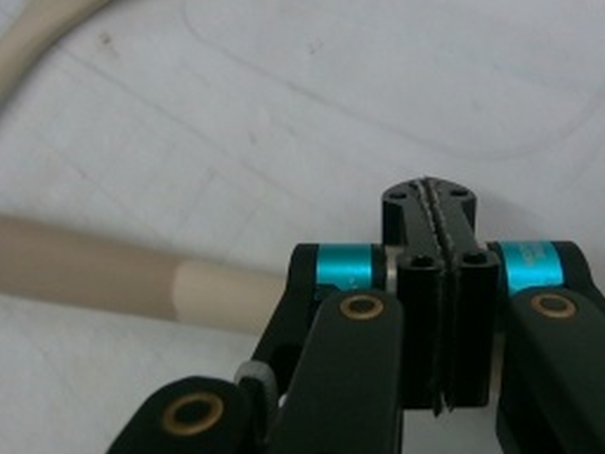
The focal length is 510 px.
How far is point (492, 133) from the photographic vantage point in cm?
10.9

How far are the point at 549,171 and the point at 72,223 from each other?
0.140 m

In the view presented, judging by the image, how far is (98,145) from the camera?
0.174 metres

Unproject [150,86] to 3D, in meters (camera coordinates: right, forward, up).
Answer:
(-0.048, 0.170, 0.045)

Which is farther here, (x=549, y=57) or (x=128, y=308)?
(x=128, y=308)

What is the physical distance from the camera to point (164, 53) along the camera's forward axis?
6.75 inches

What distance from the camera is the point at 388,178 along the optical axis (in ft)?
0.391

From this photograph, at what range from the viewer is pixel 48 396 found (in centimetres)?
15.3

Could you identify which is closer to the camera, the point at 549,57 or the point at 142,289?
the point at 549,57

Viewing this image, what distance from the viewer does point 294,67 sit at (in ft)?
0.469

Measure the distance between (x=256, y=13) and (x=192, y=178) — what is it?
0.054 m

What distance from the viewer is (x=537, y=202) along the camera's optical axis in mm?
101

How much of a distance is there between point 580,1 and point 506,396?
90 mm

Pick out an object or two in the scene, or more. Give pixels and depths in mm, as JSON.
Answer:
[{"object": "turner", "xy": [48, 258], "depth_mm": 149}]

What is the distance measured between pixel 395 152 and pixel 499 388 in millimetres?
62

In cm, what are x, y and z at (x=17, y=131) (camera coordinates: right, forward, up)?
(-10.2, 19.8, 3.5)

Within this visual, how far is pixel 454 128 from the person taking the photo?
114 millimetres

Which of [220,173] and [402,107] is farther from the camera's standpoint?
[220,173]
